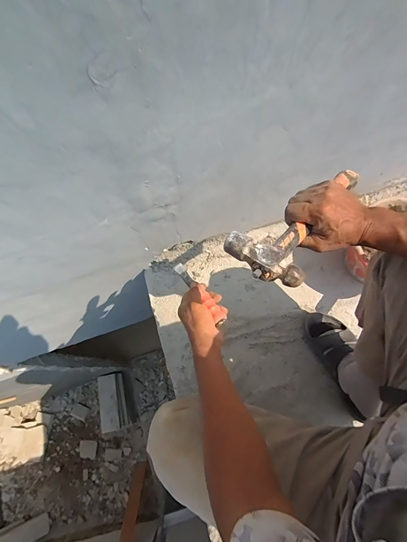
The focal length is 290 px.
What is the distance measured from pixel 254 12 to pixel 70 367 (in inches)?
90.30

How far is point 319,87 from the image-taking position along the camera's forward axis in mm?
451

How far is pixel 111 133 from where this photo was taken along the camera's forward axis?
15.87 inches

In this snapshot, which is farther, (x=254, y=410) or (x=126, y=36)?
(x=254, y=410)

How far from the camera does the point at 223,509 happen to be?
320 millimetres

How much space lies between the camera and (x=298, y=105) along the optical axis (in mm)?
472

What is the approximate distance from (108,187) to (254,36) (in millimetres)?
307

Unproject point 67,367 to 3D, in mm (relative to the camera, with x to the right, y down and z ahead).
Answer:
(-982, 699, 2058)

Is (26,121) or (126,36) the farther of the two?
(26,121)

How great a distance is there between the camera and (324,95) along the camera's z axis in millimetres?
474

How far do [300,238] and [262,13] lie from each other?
0.270m

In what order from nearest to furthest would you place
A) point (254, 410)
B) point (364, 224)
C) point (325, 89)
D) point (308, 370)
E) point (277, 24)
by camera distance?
point (277, 24) → point (364, 224) → point (325, 89) → point (254, 410) → point (308, 370)

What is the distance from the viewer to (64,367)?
2.031 meters

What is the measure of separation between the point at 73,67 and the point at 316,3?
298 mm

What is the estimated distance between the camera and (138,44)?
313 millimetres

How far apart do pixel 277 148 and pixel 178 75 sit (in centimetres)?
25.3

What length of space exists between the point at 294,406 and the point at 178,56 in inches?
30.60

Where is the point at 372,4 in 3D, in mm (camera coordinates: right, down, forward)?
(213, -335, 358)

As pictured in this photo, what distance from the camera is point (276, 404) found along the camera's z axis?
2.453ft

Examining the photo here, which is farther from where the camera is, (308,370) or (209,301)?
(308,370)

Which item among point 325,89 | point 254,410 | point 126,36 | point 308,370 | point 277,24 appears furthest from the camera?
point 308,370

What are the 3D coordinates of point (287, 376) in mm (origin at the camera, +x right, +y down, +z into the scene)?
(228, 286, 771)

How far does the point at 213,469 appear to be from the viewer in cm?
35.6
